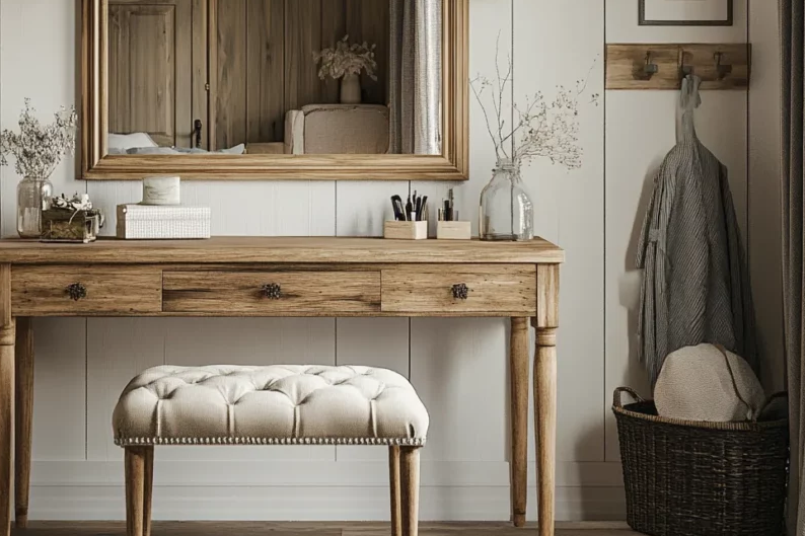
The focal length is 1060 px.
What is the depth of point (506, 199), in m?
2.867
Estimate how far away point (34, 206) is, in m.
2.863
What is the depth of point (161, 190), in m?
2.842
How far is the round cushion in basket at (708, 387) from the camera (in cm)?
275.8
